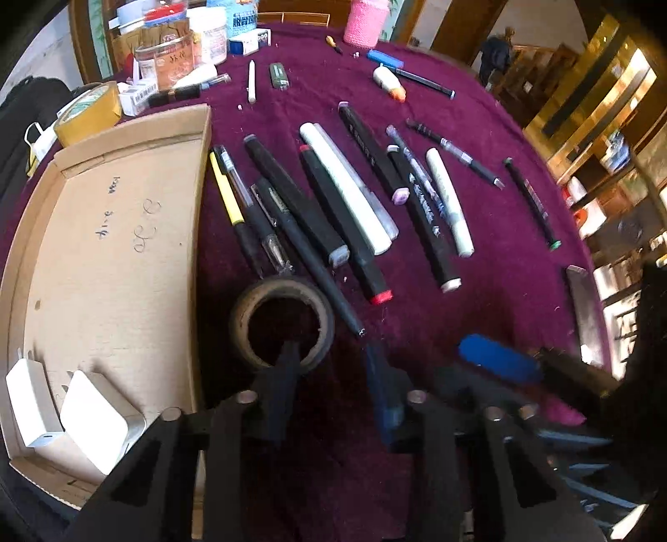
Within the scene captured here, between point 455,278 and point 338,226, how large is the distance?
9.5 cm

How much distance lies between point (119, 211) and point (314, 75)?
1.036 feet

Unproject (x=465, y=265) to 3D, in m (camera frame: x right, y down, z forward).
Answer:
(0.114, -0.013, 0.198)

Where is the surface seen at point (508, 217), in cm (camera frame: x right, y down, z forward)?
(20.5, -7.4, 24.0)

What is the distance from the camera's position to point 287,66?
288 mm

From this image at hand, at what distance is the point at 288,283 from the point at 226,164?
0.407ft

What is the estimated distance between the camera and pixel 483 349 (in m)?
0.132

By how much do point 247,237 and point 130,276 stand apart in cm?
9.0

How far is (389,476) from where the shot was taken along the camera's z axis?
0.124 meters

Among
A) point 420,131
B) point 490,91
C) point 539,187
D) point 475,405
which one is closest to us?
point 475,405

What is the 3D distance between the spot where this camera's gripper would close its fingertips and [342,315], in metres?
0.026

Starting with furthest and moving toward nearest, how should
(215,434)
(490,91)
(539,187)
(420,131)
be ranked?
(490,91)
(539,187)
(420,131)
(215,434)

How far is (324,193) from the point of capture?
0.600ft

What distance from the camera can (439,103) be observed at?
0.326 meters

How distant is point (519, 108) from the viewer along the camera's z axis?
1.870m

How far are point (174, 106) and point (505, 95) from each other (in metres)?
3.591

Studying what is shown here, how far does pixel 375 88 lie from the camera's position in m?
0.298

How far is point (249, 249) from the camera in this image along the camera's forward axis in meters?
0.160

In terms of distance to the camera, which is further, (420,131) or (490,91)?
(490,91)

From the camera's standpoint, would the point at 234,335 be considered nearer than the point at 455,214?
Yes

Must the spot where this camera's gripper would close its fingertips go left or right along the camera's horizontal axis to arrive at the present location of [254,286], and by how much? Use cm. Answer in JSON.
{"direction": "left", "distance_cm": 4.4}

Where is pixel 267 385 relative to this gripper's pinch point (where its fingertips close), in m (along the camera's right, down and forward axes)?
(-0.024, 0.004, -0.043)

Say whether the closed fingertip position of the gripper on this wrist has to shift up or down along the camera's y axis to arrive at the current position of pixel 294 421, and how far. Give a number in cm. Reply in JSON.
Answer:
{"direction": "down", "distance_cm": 4.5}

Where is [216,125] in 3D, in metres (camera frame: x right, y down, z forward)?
(-0.120, -0.161, 0.211)

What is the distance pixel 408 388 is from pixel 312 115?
0.896 ft

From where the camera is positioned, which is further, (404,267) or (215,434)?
(404,267)

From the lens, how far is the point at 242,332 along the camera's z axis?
5.21 inches
